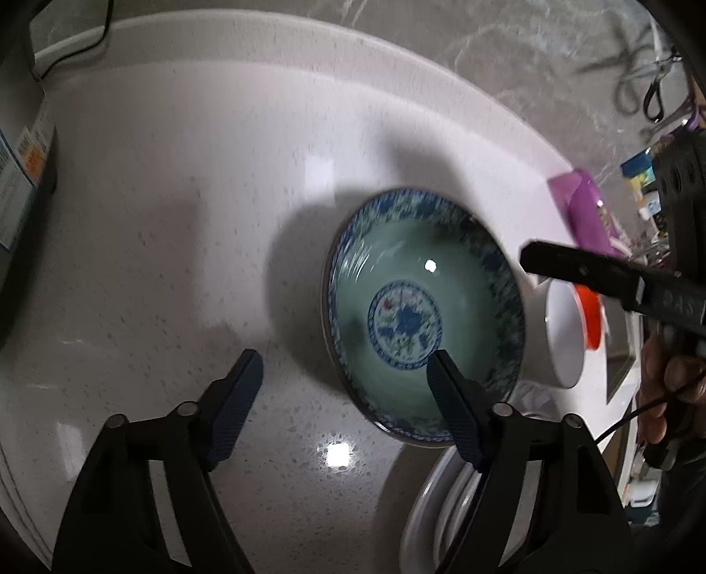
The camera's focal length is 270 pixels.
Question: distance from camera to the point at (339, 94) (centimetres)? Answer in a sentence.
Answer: Seen from the camera, the point at (339, 94) lies at a depth of 21 cm.

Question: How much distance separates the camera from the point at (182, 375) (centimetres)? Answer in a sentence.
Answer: The point at (182, 375) is at a depth of 11 cm.

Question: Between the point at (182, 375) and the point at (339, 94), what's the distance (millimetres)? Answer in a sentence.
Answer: The point at (339, 94) lies at a distance from the point at (182, 375) of about 254 mm.

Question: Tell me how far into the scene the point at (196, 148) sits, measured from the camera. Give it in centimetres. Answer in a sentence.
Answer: Relative to the camera, the point at (196, 148) sits at a depth of 14 cm.

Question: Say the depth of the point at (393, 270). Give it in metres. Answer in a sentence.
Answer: The point at (393, 270) appears at a camera distance of 0.17 m.

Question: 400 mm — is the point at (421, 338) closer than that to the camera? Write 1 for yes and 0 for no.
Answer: 1

